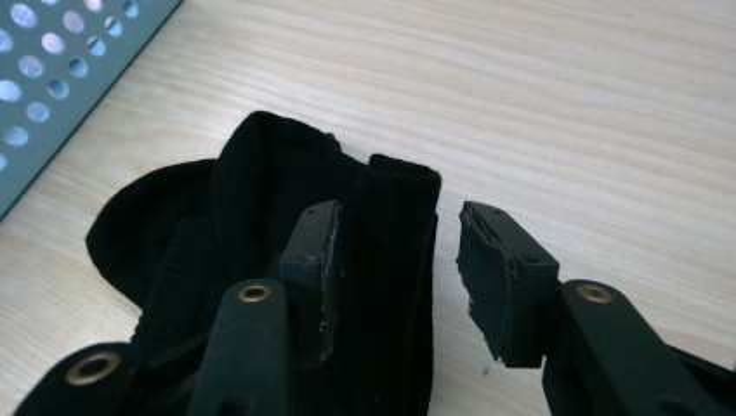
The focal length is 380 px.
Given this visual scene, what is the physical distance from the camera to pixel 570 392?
0.064 m

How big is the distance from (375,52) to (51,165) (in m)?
0.184

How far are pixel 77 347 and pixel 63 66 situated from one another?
0.135 meters

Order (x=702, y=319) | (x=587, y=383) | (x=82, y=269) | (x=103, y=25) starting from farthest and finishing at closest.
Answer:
(x=103, y=25)
(x=82, y=269)
(x=702, y=319)
(x=587, y=383)

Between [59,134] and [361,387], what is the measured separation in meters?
0.199

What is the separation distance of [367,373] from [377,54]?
166mm

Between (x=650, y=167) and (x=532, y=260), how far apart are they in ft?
0.477

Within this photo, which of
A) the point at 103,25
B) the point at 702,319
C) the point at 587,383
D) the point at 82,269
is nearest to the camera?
the point at 587,383

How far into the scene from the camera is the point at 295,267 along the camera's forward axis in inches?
2.86

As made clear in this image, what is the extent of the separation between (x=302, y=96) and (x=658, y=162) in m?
0.178

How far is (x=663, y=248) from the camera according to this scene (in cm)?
16.0

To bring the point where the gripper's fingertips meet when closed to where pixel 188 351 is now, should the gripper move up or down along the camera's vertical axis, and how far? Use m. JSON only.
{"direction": "down", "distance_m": 0.017}

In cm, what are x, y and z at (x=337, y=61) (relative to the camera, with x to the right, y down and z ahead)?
(-1.7, -8.2, 21.2)

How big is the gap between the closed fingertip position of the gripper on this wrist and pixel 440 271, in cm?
6.0

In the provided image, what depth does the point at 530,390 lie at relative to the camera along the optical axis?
5.65 inches

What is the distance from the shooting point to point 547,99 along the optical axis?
7.61 inches

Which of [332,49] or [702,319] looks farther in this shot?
[332,49]

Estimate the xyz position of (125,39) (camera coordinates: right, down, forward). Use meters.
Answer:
(-0.136, -0.095, 0.211)

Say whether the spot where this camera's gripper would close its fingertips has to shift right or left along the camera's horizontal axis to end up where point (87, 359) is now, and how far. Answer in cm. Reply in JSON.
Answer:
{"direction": "left", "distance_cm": 5.1}

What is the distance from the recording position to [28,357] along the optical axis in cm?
16.1

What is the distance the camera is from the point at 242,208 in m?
0.167

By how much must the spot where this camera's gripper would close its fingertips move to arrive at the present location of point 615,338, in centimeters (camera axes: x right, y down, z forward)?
(2.9, 1.3, -5.6)

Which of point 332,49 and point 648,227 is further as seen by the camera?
point 332,49

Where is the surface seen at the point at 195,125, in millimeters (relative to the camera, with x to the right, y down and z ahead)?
(-92, -44, 202)

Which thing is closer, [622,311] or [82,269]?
[622,311]

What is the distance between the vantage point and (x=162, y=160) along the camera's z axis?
195 mm

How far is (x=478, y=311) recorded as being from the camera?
8.8 centimetres
